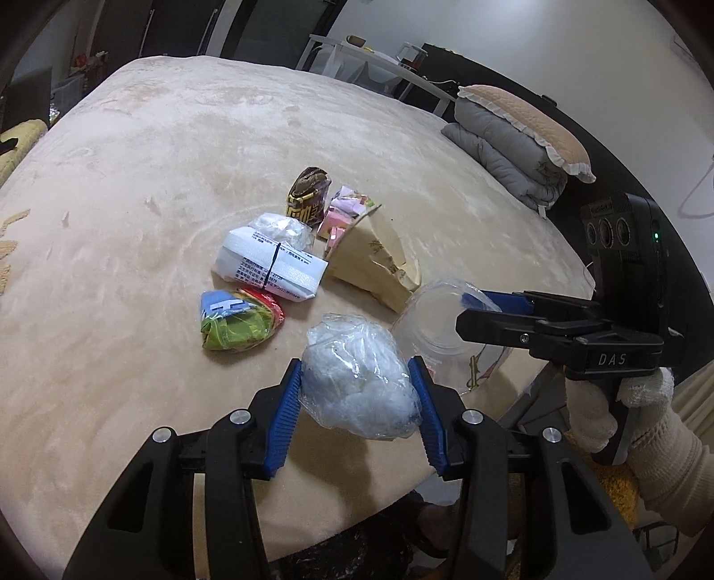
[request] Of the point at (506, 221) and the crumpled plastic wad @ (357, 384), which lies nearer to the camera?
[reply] The crumpled plastic wad @ (357, 384), I think.
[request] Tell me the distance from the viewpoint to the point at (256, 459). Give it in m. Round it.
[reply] It's 0.06 m away.
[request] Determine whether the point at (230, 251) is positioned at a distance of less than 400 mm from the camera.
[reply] yes
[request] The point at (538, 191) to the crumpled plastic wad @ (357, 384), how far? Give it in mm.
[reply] Roughly 1310 mm in a straight line.
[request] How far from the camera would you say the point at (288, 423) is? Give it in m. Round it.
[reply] Close to 0.09 m.
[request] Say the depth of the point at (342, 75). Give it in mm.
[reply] Roughly 1663 mm from the viewpoint.
